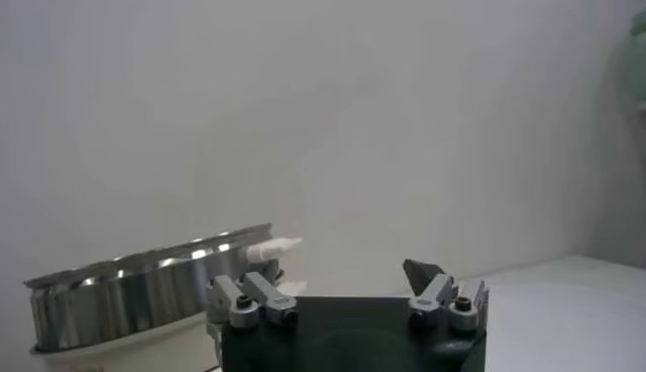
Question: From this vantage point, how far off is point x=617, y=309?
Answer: 428 mm

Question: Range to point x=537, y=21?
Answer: 732 mm

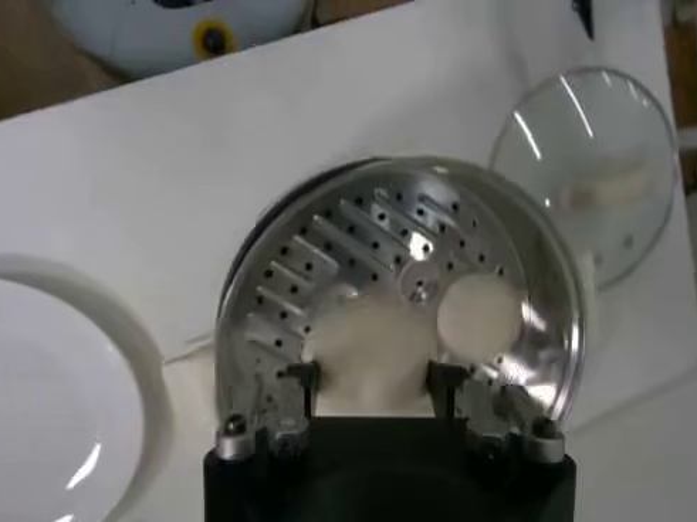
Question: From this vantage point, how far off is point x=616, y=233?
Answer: 635 mm

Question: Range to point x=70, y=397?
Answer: 498 mm

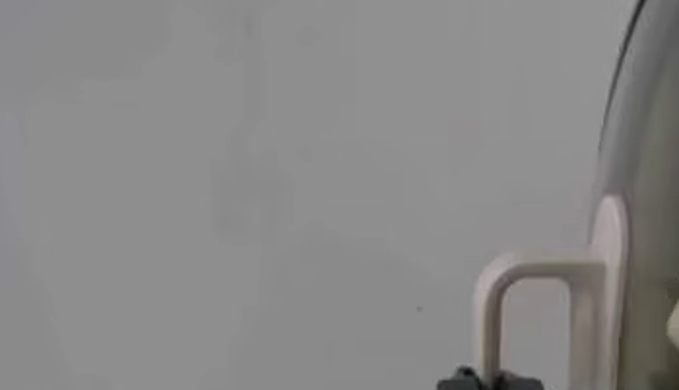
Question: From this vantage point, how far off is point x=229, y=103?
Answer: 534 mm

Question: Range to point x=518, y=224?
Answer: 502 mm

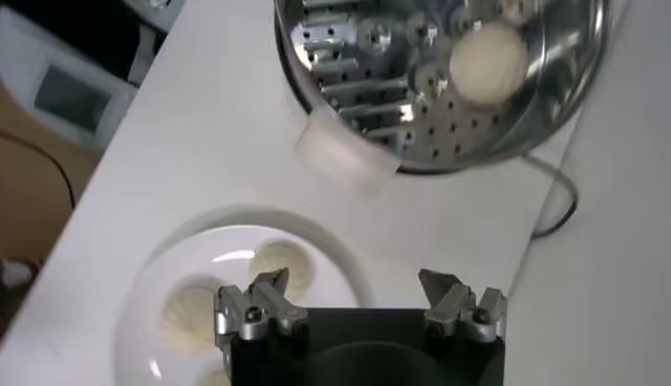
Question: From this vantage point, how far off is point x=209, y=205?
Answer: 460 mm

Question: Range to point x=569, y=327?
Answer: 513 mm

